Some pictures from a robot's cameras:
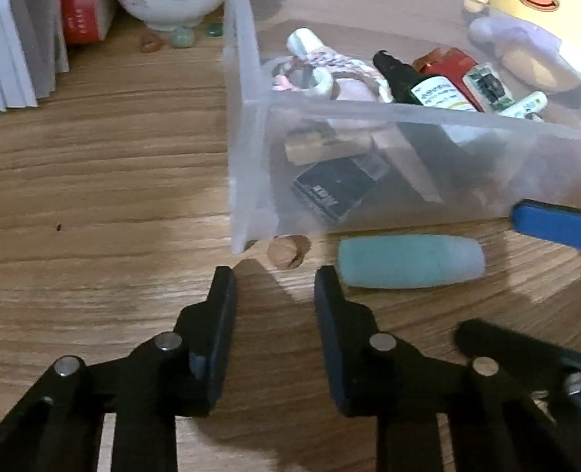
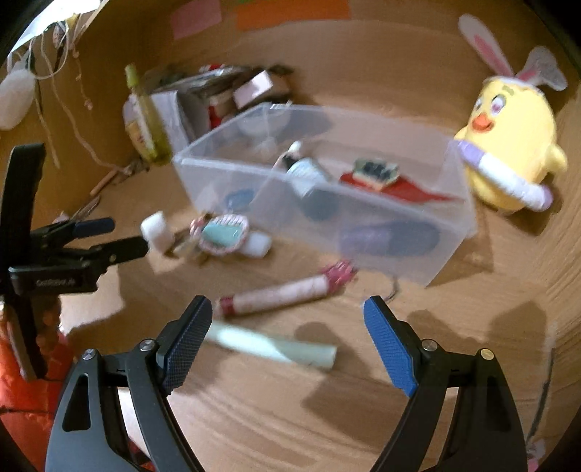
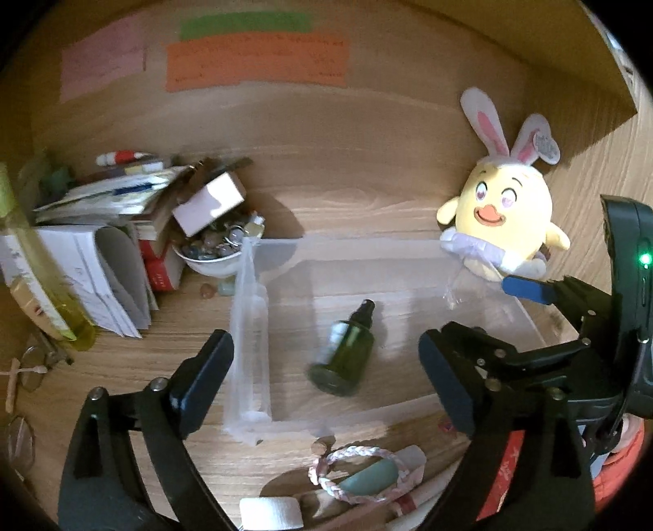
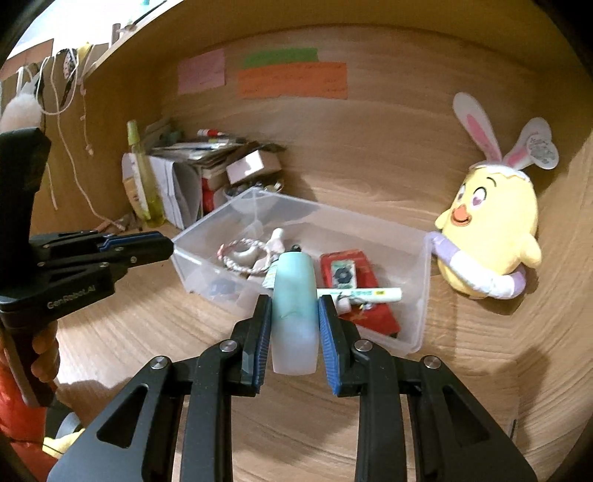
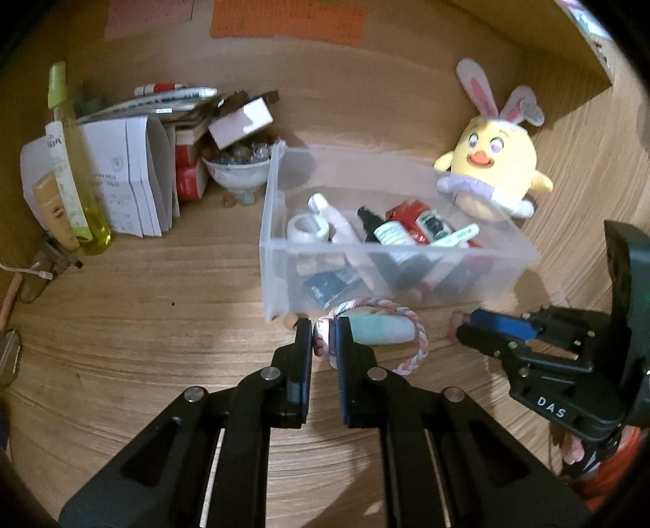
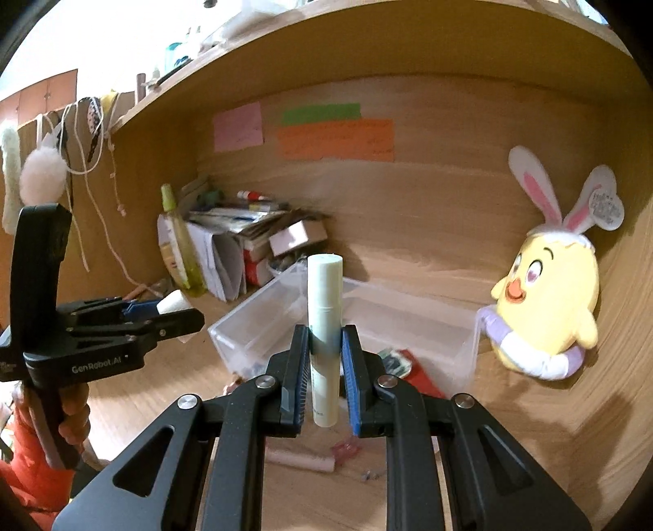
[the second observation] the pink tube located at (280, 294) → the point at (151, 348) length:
101 millimetres
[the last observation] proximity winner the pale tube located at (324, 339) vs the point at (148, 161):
The pale tube located at (324, 339)
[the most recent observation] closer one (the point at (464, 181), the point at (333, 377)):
The point at (333, 377)
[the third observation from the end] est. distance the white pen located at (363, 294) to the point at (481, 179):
199 millimetres
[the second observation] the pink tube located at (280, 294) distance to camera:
156 millimetres
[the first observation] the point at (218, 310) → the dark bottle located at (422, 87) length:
146 millimetres
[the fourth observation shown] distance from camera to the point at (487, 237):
181 millimetres
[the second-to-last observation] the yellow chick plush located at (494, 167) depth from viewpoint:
282 millimetres
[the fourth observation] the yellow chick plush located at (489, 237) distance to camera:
179 millimetres
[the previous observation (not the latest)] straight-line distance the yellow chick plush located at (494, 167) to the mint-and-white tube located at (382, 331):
298 millimetres
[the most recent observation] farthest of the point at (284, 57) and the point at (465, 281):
The point at (465, 281)
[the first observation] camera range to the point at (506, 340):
91 millimetres
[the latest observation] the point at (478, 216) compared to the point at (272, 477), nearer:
The point at (272, 477)
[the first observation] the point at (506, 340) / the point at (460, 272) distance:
50 millimetres
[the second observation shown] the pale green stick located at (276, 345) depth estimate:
132 millimetres
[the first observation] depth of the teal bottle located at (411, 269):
135 millimetres
